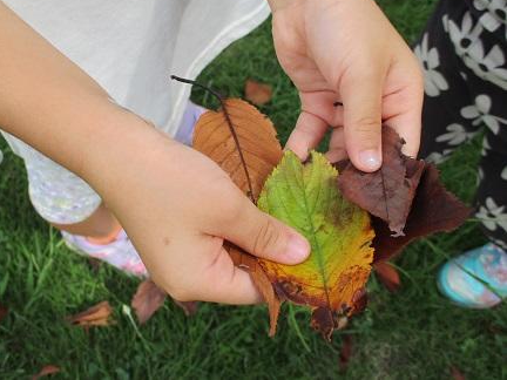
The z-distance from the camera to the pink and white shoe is one hundred fifteen centimetres.
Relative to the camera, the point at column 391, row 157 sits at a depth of seventy centimetres.
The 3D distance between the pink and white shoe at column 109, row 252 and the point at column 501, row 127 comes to forty-nine centimetres.
